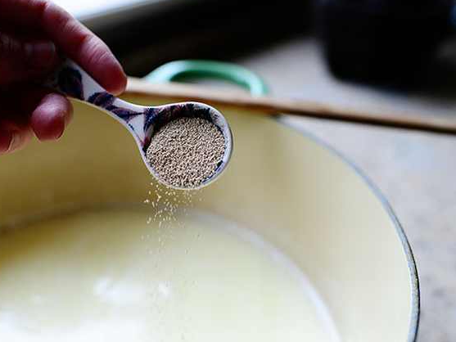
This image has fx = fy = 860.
How much more distant from the viewpoint is the point at (46,270) than the point at (42,85)? Answer: around 7.0 centimeters
the ceramic measuring spoon further than 20 centimeters from cam
(Y/N) Answer: Y
Distance between the ceramic measuring spoon at (138,114) and the point at (42,85) please Answer: around 4.6 centimeters
What is the distance between the point at (46,270) and the point at (440,229), measured point to point? Answer: around 20.5 centimeters
How much distance separates the camera from the point at (440,229)? Answer: around 44.7 centimeters
what depth is the point at (21,202) at Answer: around 47.8 centimeters
